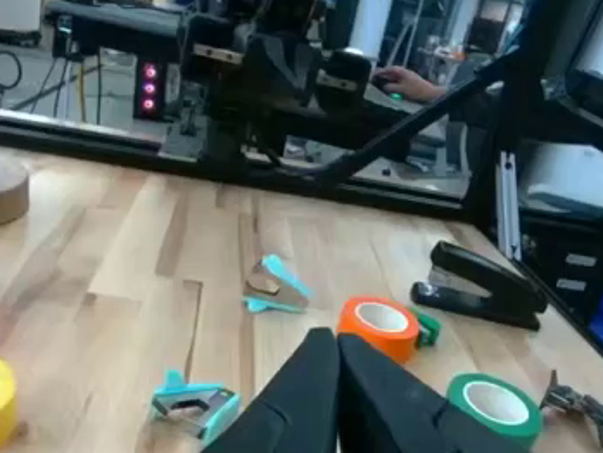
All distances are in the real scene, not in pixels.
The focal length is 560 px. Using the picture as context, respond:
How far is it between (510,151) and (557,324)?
0.33m

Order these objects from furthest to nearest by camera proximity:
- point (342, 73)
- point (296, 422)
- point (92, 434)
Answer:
point (342, 73) > point (92, 434) > point (296, 422)

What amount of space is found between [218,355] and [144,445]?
91mm

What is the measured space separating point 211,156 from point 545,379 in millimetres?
451

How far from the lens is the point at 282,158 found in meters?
0.75

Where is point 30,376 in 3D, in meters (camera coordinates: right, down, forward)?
(-0.163, 0.090, 0.325)

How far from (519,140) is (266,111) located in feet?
1.14

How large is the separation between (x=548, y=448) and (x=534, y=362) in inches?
3.79

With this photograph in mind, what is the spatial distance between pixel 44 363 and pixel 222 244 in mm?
212

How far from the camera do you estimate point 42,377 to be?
32.6cm

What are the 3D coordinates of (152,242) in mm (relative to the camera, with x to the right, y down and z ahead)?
(-132, 15, 494)

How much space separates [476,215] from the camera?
80.4 cm

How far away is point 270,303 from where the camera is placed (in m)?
0.45

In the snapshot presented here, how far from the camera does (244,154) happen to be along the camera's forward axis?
2.322ft

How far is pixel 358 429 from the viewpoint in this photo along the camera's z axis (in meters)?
0.08

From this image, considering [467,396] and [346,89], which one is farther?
[346,89]

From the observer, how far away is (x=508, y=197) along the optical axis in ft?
2.36

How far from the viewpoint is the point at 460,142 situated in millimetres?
870

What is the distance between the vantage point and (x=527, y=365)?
0.45 m

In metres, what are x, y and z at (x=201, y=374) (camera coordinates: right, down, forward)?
(-0.066, 0.097, 0.359)

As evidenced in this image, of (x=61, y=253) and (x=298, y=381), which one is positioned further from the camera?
(x=61, y=253)

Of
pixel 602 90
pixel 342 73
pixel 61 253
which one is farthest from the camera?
pixel 602 90

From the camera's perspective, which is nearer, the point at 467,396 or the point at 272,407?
the point at 272,407
